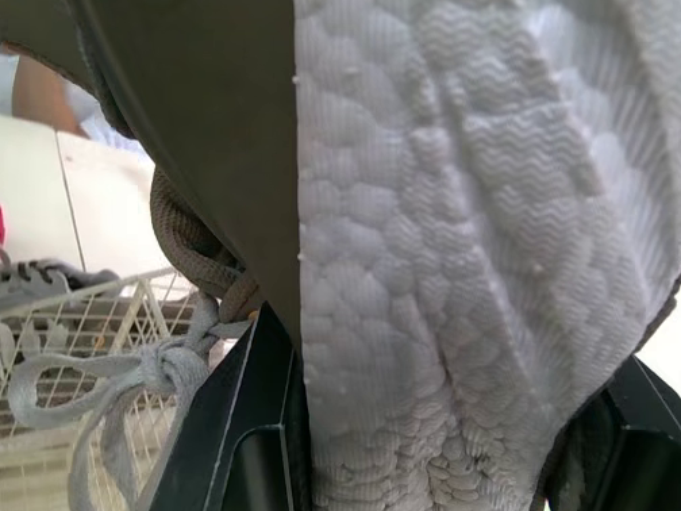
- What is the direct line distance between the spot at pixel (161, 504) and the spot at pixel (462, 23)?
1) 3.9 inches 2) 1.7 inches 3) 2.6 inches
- 3)
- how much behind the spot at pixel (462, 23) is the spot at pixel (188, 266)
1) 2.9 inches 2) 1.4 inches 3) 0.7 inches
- 2)
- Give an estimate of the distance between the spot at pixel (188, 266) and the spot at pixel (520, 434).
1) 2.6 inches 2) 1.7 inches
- 1)
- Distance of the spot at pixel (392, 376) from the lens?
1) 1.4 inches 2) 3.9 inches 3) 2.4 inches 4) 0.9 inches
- 3)
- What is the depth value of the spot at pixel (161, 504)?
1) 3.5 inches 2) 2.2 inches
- 2)
